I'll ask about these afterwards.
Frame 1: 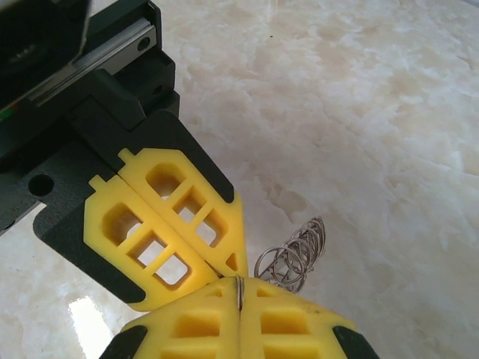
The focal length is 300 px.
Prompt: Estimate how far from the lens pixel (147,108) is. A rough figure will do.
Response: 0.13 m from the camera.

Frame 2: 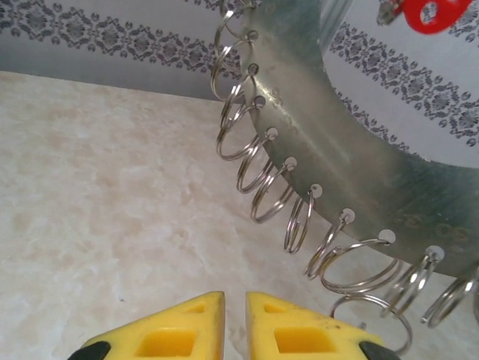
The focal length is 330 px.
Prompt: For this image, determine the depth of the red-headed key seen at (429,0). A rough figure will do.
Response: Depth: 0.11 m.

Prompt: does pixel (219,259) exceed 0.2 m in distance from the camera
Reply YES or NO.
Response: YES.

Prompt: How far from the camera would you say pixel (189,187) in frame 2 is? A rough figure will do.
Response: That's 0.46 m.

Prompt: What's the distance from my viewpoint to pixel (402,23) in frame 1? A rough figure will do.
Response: Somewhere near 0.42 m.

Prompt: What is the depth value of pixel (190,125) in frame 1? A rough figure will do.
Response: Roughly 0.35 m.

